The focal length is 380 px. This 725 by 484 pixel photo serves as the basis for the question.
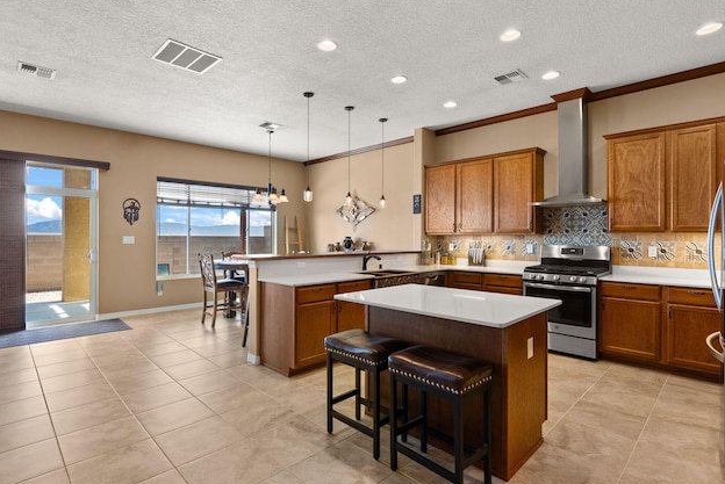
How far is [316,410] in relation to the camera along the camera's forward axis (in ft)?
9.56

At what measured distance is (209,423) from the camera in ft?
8.91

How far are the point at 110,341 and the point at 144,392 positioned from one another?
2.01 metres

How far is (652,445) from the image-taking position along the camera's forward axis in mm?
2428

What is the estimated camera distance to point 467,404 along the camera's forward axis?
2.20 m

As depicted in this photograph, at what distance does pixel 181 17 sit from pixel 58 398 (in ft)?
10.6

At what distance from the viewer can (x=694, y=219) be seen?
374 centimetres

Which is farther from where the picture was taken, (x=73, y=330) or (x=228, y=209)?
(x=228, y=209)

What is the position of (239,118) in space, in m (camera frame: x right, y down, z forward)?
(-1.78, -1.79, 5.53)

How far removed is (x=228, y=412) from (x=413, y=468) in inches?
58.1

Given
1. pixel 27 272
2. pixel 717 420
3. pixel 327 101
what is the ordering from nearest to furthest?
pixel 717 420, pixel 327 101, pixel 27 272

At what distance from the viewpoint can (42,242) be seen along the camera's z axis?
618cm

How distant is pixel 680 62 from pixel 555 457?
3.93m

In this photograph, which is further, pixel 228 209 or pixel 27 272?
pixel 228 209

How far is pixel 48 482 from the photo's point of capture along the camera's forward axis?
2.05 meters

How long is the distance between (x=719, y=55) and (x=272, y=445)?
5.15 meters

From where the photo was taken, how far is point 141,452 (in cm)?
234

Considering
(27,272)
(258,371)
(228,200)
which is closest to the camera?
(258,371)

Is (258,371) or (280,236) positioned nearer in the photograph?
(258,371)

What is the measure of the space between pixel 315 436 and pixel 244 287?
3558 millimetres

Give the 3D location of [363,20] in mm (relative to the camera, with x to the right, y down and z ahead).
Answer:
(4, -1768, 3047)

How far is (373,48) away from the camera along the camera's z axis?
3493 millimetres

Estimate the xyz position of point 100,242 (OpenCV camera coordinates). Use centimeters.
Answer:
(-409, 0, 594)
